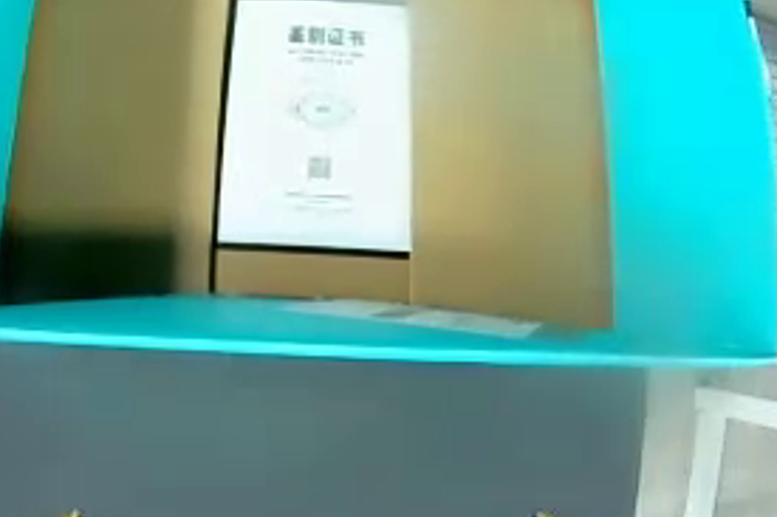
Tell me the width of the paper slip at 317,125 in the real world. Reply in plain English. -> I'd say 10.9 centimeters.
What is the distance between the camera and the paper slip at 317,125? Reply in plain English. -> That's 34.6 centimeters.
